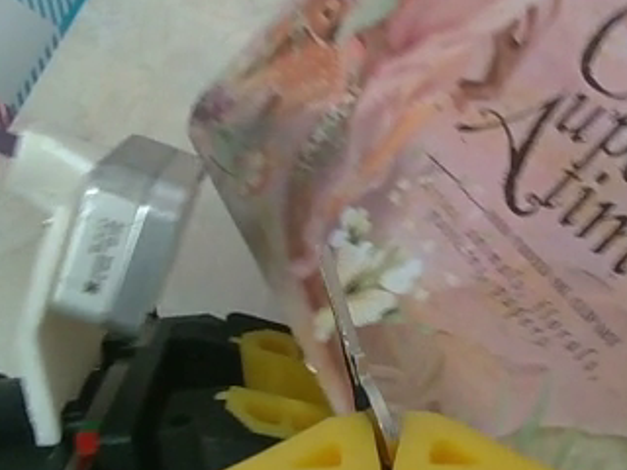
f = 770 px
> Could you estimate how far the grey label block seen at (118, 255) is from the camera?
7.6 in
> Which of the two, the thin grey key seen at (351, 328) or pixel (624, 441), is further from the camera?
the thin grey key seen at (351, 328)
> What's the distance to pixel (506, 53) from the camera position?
7.6 in
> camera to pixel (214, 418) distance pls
8.2 in
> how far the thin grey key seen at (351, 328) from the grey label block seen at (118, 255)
2.4 in
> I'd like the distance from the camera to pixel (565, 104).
6.9 in
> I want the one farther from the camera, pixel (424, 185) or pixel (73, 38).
pixel (73, 38)
